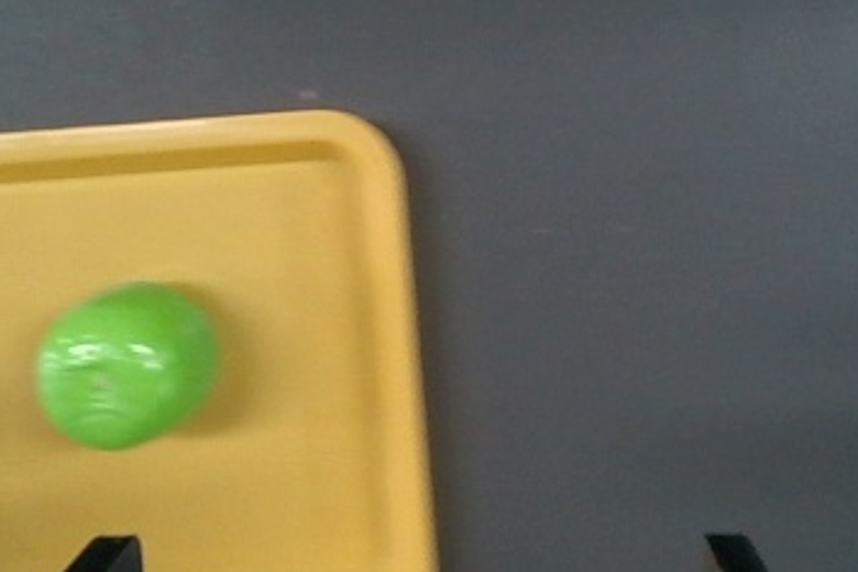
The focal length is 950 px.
1. Hey, how wide's the green ball?
~7.9 cm
2. Checking: how far is the tray near (277, 512) from the green ball near (130, 360)?
~11.8 cm
